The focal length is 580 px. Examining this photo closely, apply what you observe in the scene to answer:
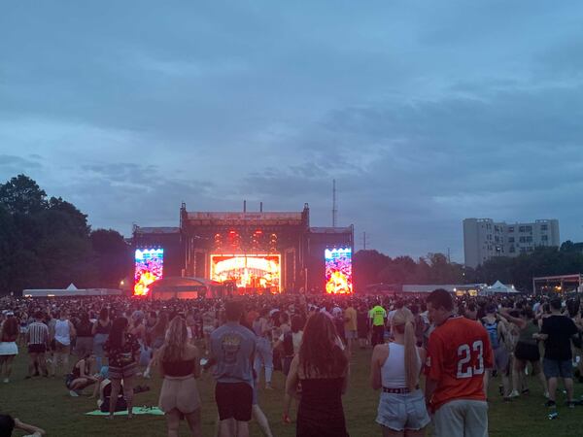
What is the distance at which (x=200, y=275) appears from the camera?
5234cm

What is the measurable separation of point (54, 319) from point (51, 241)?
42.9 m

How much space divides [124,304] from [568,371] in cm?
2087

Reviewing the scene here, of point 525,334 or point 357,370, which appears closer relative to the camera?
point 525,334

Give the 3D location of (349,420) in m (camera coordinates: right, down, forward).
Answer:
(0.79, 2.77, 7.97)

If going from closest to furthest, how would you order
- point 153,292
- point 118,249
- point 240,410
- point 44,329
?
point 240,410 < point 44,329 < point 153,292 < point 118,249

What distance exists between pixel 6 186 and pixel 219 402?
251ft

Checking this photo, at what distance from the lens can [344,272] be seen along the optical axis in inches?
1843

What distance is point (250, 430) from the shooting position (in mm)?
7570

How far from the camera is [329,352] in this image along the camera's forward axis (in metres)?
3.90

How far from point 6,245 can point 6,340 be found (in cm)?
4267

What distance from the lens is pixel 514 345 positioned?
32.0 ft

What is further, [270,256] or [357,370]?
[270,256]

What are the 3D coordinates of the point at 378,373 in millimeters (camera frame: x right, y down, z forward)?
(637, 1136, 4270)

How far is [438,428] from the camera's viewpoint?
410 cm

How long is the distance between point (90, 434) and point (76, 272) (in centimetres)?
5405

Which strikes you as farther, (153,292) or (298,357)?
(153,292)

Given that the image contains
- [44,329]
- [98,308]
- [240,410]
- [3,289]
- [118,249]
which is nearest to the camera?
[240,410]

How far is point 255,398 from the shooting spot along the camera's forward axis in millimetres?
6031

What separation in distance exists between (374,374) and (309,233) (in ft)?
146

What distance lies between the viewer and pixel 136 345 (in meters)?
8.30

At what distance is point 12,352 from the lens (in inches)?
481

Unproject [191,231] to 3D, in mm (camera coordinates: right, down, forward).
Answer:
(-8079, 1064, 47250)
